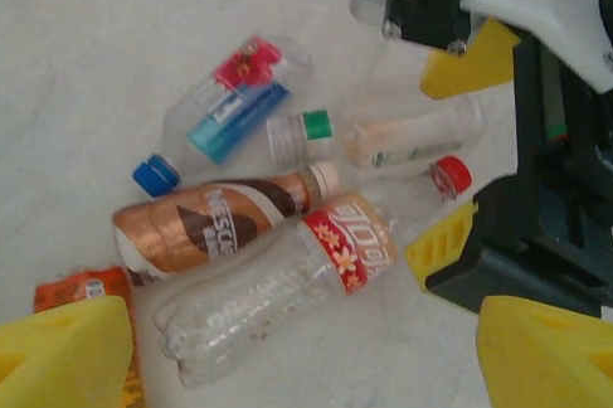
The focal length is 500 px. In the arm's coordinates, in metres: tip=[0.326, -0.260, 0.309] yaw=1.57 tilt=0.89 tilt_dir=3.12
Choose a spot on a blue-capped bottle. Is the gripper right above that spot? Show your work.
Blue-capped bottle: at (208, 125)
Where the gripper would land: (290, 356)
Error right in the picture ≈ -0.061 m
Error up in the picture ≈ 0.155 m
Picture right, in the arm's axes = (cos(yaw), sin(yaw)) = (cos(1.57), sin(1.57)) = (0.001, 1.000)
Picture up, in the arm's axes = (-sin(yaw), cos(yaw)) = (-1.000, 0.001)
Move = error right * picture right + error up * picture up = -0.061 * (0.001, 1.000) + 0.155 * (-1.000, 0.001) = (-0.155, -0.061) m
New position = tip + move = (0.326, -0.260) + (-0.155, -0.061) = (0.171, -0.321) m
Distance to move = sqrt((-0.155)^2 + (-0.061)^2) = 0.167 m
Lined up (within 0.02 m)? 0.167 >= 0.02, so no
